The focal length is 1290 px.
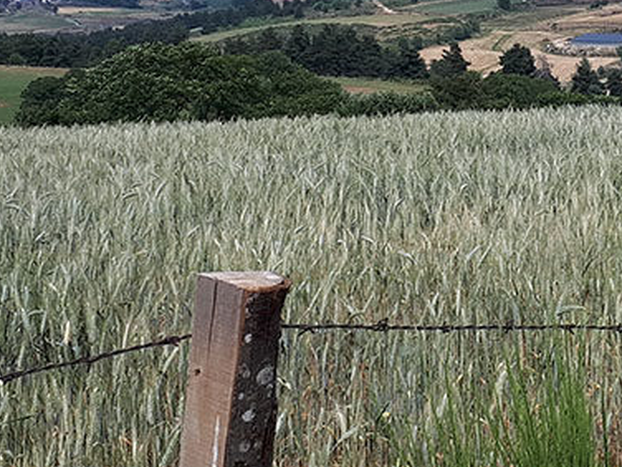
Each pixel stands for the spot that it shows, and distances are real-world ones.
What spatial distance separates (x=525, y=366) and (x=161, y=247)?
2.63 meters

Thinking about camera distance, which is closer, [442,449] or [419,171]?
[442,449]

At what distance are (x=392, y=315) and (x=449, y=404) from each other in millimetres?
2146

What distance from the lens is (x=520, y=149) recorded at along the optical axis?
39.0 ft

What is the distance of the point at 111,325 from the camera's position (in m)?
4.53

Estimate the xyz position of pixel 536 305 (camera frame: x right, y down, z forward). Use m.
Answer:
(0.83, 0.27, 4.74)

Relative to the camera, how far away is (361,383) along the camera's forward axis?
409cm

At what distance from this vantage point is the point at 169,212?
297 inches

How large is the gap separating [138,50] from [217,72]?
9.28 ft

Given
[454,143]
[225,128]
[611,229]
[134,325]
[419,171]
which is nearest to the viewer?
[134,325]

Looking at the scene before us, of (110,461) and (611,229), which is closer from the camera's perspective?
(110,461)

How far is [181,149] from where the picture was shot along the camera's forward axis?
13.3m

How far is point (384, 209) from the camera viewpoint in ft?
25.1

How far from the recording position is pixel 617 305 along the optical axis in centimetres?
457

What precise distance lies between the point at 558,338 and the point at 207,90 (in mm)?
39811

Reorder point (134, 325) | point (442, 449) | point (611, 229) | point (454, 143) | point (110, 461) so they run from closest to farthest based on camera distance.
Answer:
point (442, 449) → point (110, 461) → point (134, 325) → point (611, 229) → point (454, 143)

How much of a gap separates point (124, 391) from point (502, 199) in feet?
13.7

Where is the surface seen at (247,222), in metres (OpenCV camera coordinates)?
(-0.30, -0.06, 6.67)

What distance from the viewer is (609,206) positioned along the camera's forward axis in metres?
7.30

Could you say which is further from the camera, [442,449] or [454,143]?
[454,143]

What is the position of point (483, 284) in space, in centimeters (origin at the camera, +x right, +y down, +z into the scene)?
(67, 20, 501)

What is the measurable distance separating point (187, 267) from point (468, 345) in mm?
1622

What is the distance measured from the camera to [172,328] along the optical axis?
470cm
